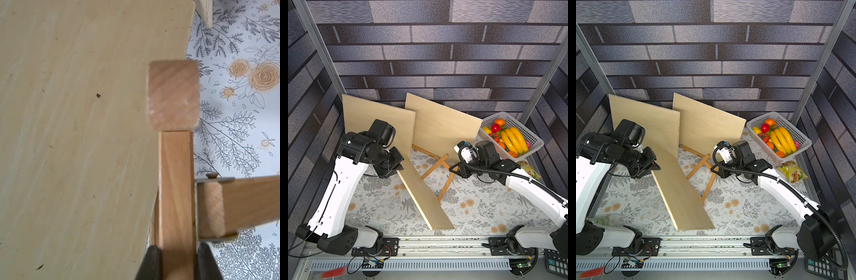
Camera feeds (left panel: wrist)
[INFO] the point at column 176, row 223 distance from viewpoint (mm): 84
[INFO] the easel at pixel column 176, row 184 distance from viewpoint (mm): 86
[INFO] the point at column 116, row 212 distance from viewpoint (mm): 227
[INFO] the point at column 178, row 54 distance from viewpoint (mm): 267
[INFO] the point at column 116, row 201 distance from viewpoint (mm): 228
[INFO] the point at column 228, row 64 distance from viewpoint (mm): 333
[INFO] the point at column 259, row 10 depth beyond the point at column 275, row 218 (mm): 224
